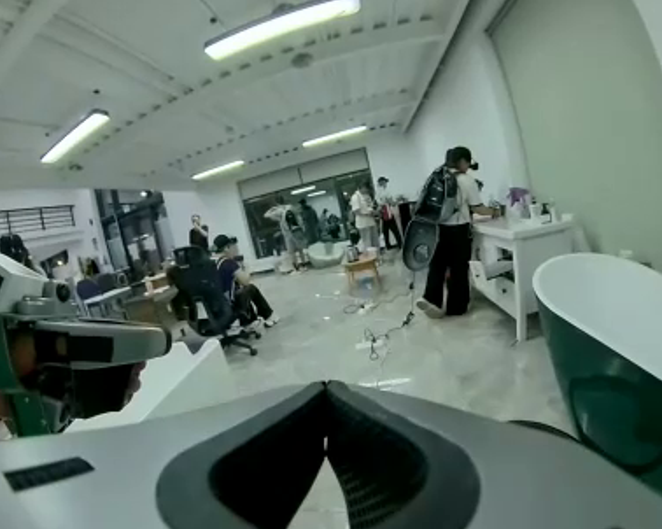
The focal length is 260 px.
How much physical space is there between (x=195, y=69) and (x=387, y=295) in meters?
3.262

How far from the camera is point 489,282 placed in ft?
6.386

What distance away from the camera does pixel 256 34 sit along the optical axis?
4.870ft

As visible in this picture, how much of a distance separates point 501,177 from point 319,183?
120.06 inches

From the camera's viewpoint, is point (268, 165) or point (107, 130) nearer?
point (107, 130)

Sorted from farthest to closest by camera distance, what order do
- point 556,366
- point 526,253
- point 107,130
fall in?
point 107,130
point 526,253
point 556,366

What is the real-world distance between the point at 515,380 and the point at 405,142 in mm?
4158

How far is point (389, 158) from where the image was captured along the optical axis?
173.67 inches

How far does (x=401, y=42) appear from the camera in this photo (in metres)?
2.106

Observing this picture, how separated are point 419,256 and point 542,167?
1.292 meters

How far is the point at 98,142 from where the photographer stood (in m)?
2.719

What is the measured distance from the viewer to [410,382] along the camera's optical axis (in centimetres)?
155.8

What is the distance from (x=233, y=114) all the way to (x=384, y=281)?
325.7 centimetres

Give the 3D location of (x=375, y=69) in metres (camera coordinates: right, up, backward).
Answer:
(0.588, 2.539, -2.949)

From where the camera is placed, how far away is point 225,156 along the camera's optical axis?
433.2 cm

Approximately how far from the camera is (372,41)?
83.50 inches

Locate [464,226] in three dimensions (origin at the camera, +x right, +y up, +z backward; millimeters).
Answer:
(1093, 302, -2017)

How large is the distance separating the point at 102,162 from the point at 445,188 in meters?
4.764

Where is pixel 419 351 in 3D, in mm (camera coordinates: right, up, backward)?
(656, -647, -1876)

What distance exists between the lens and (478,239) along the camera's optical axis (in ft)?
6.593

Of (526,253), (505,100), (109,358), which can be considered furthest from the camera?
(505,100)

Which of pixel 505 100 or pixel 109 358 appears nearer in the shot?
pixel 109 358

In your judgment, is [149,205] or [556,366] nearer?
[556,366]
